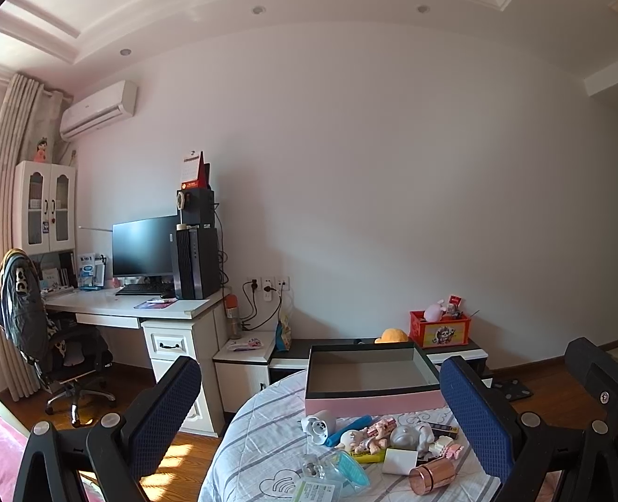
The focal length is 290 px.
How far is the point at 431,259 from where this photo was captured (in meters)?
1.596

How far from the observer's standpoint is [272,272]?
1664mm

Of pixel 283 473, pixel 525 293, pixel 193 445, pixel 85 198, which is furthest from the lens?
pixel 85 198

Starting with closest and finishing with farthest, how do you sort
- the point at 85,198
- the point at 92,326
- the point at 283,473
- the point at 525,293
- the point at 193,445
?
the point at 283,473 → the point at 193,445 → the point at 92,326 → the point at 525,293 → the point at 85,198

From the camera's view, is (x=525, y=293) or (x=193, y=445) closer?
(x=193, y=445)

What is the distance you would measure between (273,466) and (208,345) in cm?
106.7

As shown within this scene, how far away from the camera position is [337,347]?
0.695 metres

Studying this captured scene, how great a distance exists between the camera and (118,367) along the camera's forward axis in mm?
1832

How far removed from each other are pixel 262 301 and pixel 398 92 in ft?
5.083

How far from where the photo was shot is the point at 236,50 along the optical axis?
63.71 inches

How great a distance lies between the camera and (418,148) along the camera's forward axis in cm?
157.5

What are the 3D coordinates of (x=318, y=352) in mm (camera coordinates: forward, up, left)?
(692, -252, -24)

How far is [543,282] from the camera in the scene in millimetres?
1534

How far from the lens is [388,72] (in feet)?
5.119

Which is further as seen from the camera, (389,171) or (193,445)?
(389,171)

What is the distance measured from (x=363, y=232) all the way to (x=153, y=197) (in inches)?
54.02

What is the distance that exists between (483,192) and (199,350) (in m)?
1.844

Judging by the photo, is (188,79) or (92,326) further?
(188,79)

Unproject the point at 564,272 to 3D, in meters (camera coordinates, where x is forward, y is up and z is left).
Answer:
(1.512, -0.109, -1.903)

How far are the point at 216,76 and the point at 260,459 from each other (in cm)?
207.0

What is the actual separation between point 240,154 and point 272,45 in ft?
2.767

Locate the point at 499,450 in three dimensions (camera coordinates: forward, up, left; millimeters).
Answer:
(54, -56, -55)

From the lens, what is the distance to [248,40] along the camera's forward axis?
160.8 centimetres
